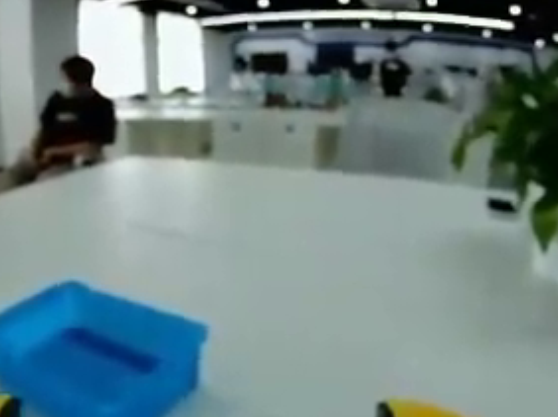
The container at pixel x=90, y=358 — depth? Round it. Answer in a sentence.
Looking through the camera, the container at pixel x=90, y=358 is about 0.33 meters away.
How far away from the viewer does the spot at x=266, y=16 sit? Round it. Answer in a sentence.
The spot at x=266, y=16 sits 5.41 meters from the camera.
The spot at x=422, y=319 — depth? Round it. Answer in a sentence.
The spot at x=422, y=319 lies at roughly 0.44 meters from the camera.
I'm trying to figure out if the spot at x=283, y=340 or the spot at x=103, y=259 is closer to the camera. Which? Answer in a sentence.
Measured from the camera, the closer of the spot at x=283, y=340 and the spot at x=103, y=259 is the spot at x=283, y=340.
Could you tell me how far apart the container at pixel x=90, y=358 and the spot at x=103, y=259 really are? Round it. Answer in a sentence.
The direct distance between the container at pixel x=90, y=358 and the spot at x=103, y=259 works out to 0.24 meters.
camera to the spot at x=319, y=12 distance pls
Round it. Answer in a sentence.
In this image, the depth of the spot at x=319, y=12 is roughly 5.13 meters.
